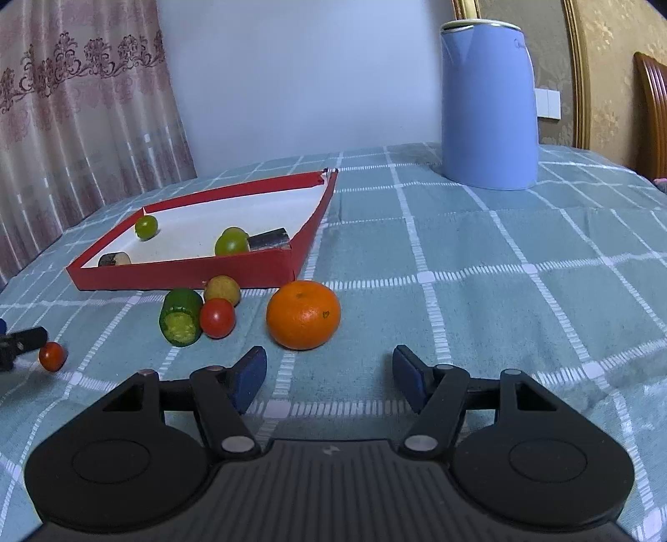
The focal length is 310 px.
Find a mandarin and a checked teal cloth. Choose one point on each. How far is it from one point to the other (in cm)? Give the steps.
Mandarin: pixel (303, 314), depth ≈ 16.9 cm
Checked teal cloth: pixel (500, 292), depth ≈ 19.1 cm
Difference across the image ≈ 13.1 cm
Depth difference = 19.1 - 16.9 = 2.2 cm
Distance = √(difference across the image² + depth difference²) = √(13.1² + 2.2²) = 13.3 cm
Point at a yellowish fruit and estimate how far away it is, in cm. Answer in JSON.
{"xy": [222, 289], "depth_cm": 21.2}
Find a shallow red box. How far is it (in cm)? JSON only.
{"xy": [184, 277], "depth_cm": 24.5}
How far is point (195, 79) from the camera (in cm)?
105.3
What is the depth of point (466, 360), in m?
0.152
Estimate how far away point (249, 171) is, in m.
0.598
